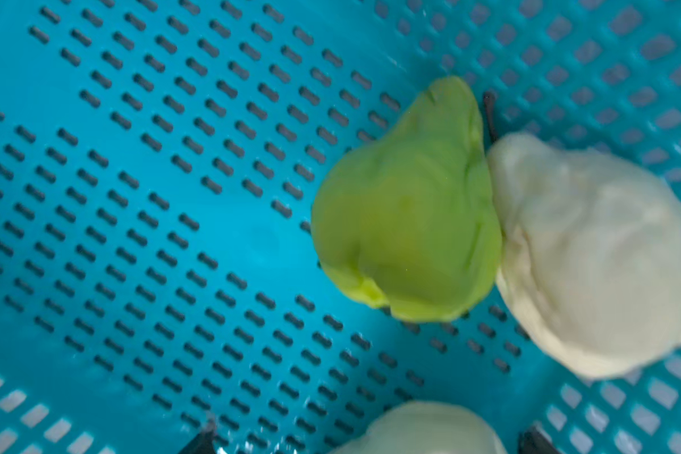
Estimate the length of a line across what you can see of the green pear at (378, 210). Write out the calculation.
Physical size: about 6.0 cm
Edge pixels: (311, 222), (493, 191)
Size in the image = sqrt((493 - 311)^2 + (222 - 191)^2) = 185 px
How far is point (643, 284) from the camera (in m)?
0.12
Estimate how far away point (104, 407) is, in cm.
16.9
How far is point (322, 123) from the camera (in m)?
0.17
